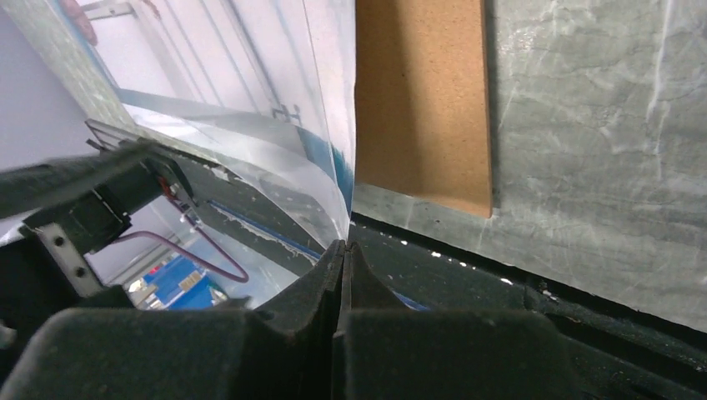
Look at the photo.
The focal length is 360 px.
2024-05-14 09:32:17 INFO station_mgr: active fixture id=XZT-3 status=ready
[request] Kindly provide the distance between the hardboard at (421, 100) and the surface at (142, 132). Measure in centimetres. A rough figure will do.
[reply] 44 cm
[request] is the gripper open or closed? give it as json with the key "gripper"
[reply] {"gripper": "closed"}
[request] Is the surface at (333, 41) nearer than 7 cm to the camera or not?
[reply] no
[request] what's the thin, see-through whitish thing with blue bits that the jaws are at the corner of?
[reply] a plastic sheet or bag
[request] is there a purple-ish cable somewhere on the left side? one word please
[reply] yes
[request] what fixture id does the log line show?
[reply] XZT-3
